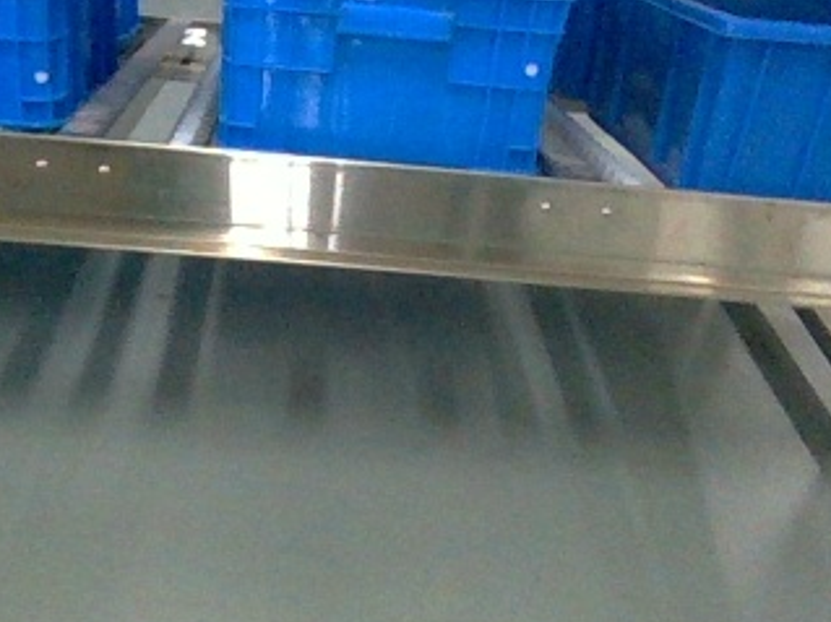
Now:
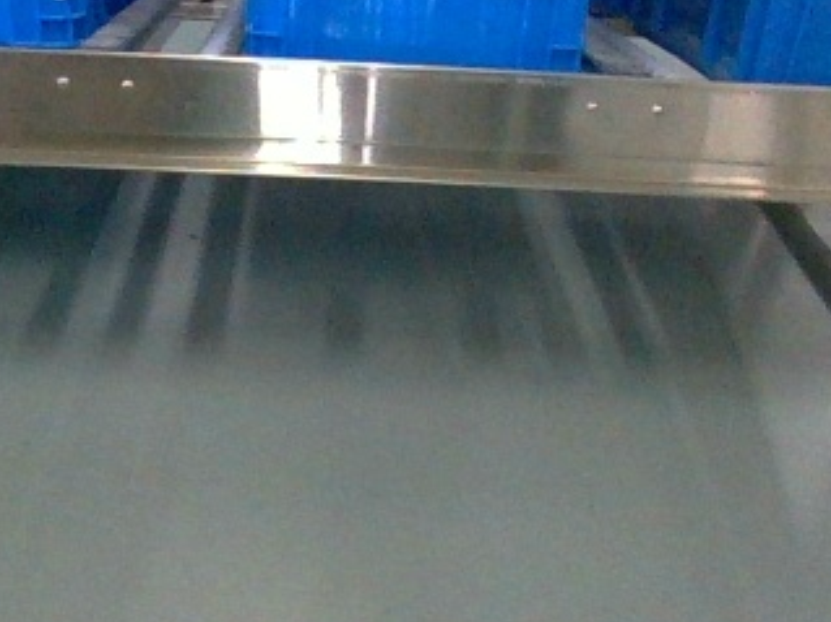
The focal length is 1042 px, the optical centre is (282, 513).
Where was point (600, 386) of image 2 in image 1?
[550, 458]
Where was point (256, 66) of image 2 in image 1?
[227, 157]
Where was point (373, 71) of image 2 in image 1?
[341, 167]
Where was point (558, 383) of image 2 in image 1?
[511, 455]
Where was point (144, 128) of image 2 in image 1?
[119, 206]
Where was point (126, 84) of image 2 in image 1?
[102, 169]
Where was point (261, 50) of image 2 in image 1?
[233, 141]
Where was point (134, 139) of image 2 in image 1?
[108, 215]
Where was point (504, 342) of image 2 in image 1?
[460, 412]
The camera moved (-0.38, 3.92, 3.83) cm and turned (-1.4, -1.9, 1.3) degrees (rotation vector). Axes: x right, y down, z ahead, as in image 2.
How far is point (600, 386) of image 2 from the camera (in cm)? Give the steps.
Same point in image 1: (550, 458)
Lens distortion: small
Without the rotation = (550, 458) rotated by (1.4, 1.9, -1.3) degrees = (586, 425)
Parallax in y = 425 - 386 = 39 px
Pixels from centre = 425 - 513 = -88 px
Depth = (focal length × move down - pixels from centre × move ahead) / parallax = (1042 × 3.92 - (-88) × 3.83) / 39 = (4084.64 - (-337.04)) / 39 = 4421.68 / 39 = 113.4 cm
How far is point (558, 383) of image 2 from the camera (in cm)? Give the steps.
Same point in image 1: (511, 455)
Lens distortion: small
Without the rotation = (511, 455) rotated by (1.4, 1.9, -1.3) degrees = (546, 423)
Parallax in y = 423 - 383 = 40 px
Pixels from centre = 423 - 513 = -90 px
Depth = (focal length × move down - pixels from centre × move ahead) / parallax = (1042 × 3.92 - (-90) × 3.83) / 40 = (4084.64 - (-344.7)) / 40 = 4429.34 / 40 = 110.7 cm
